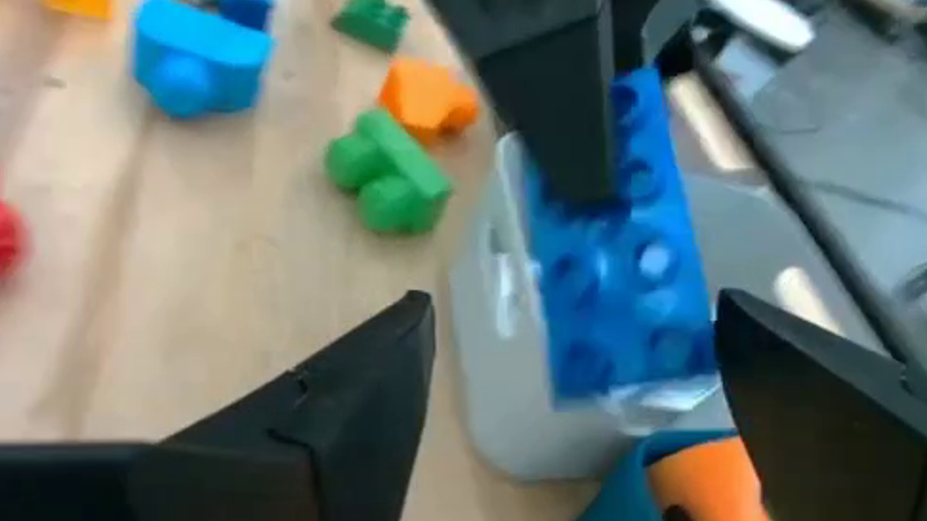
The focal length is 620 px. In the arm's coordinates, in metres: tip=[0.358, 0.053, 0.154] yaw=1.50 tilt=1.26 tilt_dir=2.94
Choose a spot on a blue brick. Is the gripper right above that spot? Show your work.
Blue brick: at (613, 250)
Spot straight below the gripper: (560, 331)
Error right in the picture: about 0.006 m
Error up in the picture: about 0.012 m
Picture right, in the arm's axes = (cos(yaw), sin(yaw)) = (cos(1.50), sin(1.50)) = (0.071, 0.997)
Picture up, in the arm's axes = (-sin(yaw), cos(yaw)) = (-0.997, 0.071)
Move = error right * picture right + error up * picture up = 0.006 * (0.071, 0.997) + 0.012 * (-0.997, 0.071) = (-0.012, 0.007) m
Target = tip + move = (0.358, 0.053) + (-0.012, 0.007) = (0.346, 0.060) m
Length of the move = sqrt((-0.012)^2 + 0.007^2) = 0.014 m
Lined up (within 0.02 m)? 0.014 < 0.02, so yes
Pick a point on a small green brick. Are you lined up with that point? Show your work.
Small green brick: at (384, 168)
Spot straight below the gripper: (560, 331)
Error right in the picture: about -0.030 m
Error up in the picture: about 0.184 m
Picture right, in the arm's axes = (cos(yaw), sin(yaw)) = (cos(1.50), sin(1.50)) = (0.071, 0.997)
Picture up, in the arm's axes = (-sin(yaw), cos(yaw)) = (-0.997, 0.071)
Move = error right * picture right + error up * picture up = -0.030 * (0.071, 0.997) + 0.184 * (-0.997, 0.071) = (-0.186, -0.017) m
Target = tip + move = (0.358, 0.053) + (-0.186, -0.017) = (0.172, 0.036) m
Length of the move = sqrt((-0.186)^2 + (-0.017)^2) = 0.187 m
Lined up (within 0.02 m)? 0.187 >= 0.02, so no
